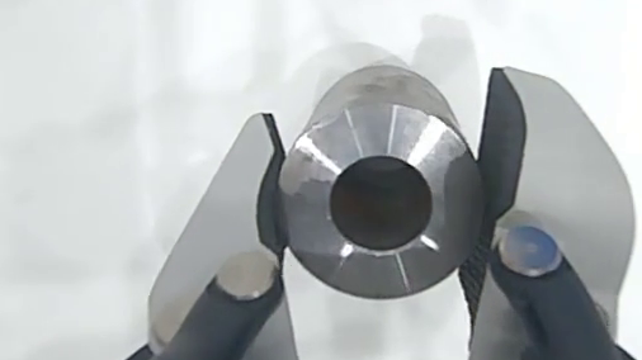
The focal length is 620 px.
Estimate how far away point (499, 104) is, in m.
0.113
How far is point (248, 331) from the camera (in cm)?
8.1
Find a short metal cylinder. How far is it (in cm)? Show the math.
Pixel: (381, 178)
Endpoints: (286, 231), (467, 143)
Size in the image = sqrt((467 - 286)^2 + (231 - 143)^2) = 201 px
Real size: about 3.4 cm
Distance = focal length * real size / size in the image = 620 * 3.4 / 201 = 10.5 cm
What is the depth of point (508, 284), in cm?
8.4
